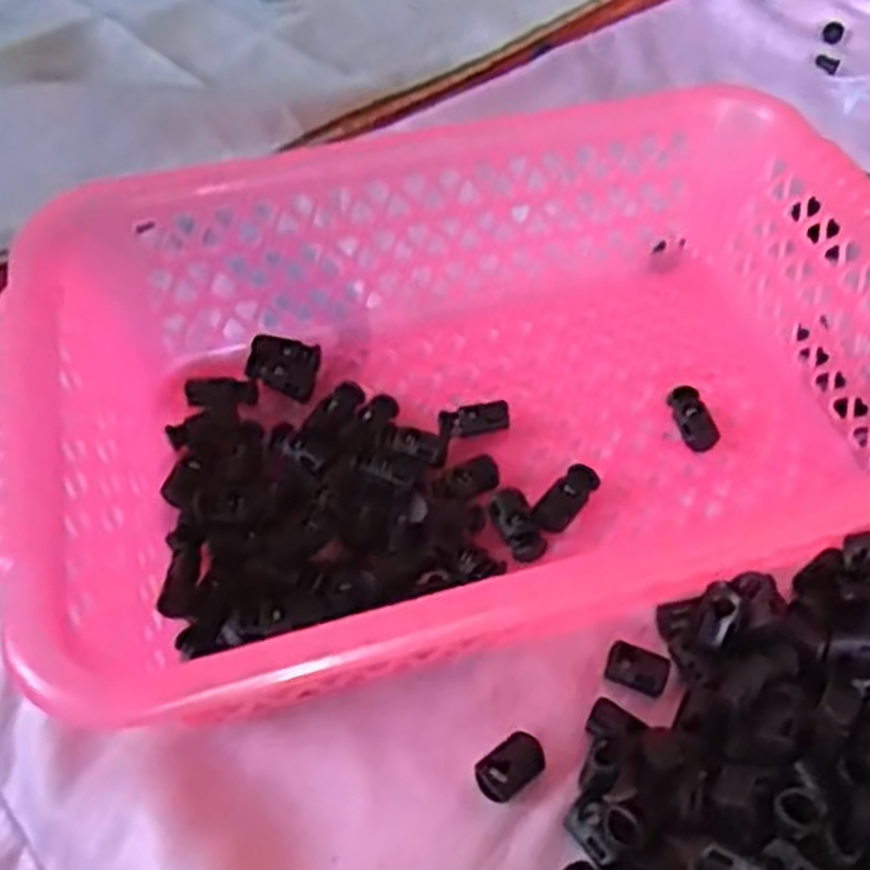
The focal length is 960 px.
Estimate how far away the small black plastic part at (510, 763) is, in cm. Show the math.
Edge pixels: (480, 791), (539, 742)
Physical span: about 2.3 cm
Span in the image = sqrt((539 - 480)^2 + (791 - 742)^2) = 77 px
Depth = focal length * physical span / span in the image = 960 * 2.3 / 77 = 28.7 cm
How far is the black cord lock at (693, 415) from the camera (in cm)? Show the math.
Edge pixels: (676, 386), (708, 450)
Physical span: about 2.8 cm
Span in the image = sqrt((708 - 676)^2 + (450 - 386)^2) = 72 px
Depth = focal length * physical span / span in the image = 960 * 2.8 / 72 = 37.3 cm
